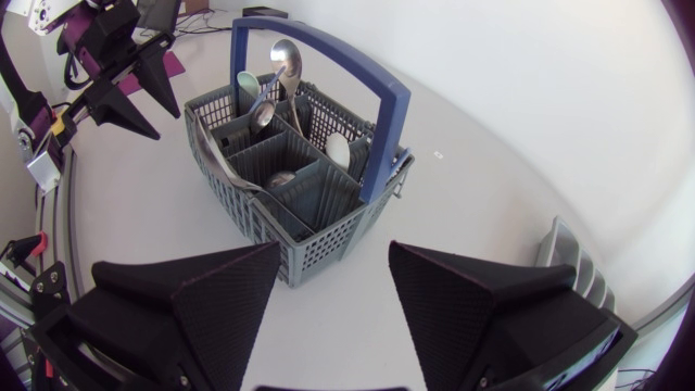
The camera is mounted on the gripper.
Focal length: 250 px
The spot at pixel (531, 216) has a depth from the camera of 39.1 cm.
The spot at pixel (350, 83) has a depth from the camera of 58.0 cm.
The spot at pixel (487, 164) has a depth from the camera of 47.0 cm.
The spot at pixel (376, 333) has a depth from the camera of 22.5 cm.
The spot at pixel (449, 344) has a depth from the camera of 6.2 cm.
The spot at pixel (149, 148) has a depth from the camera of 33.2 cm.
